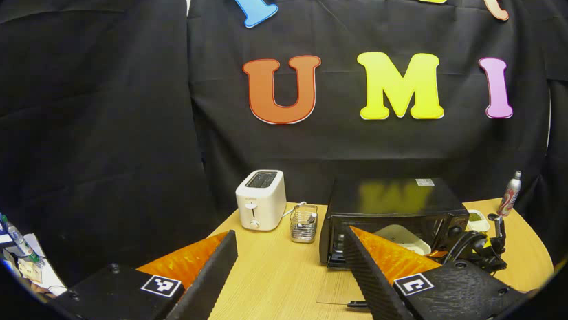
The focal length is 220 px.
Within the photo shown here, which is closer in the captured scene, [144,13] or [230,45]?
[144,13]

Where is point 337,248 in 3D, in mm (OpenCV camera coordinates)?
(117, 229, 453)

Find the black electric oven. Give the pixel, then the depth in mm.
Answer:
(394, 218), 374 mm

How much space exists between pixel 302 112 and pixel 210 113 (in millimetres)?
363

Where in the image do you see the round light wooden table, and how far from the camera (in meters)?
[280,301], 0.379 meters

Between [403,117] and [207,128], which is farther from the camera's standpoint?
[207,128]

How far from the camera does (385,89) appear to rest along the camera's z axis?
0.693m

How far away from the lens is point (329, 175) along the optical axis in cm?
79.7

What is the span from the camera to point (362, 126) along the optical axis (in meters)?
0.737

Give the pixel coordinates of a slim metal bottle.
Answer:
(509, 194)

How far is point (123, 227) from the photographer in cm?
57.6

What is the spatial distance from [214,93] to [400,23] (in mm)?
814

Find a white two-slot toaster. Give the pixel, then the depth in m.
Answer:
(261, 199), 0.581 m

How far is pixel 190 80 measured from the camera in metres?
0.792

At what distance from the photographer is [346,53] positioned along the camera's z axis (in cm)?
70.2

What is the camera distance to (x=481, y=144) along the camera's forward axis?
60.2 centimetres

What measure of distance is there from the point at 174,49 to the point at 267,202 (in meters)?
0.700

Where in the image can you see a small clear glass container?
[303, 224]

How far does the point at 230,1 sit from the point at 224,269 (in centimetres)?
103.9

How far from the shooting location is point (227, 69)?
0.778 m

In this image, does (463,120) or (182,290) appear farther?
(463,120)

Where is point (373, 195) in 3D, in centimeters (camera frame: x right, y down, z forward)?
(20.1, 9.4, 46.7)
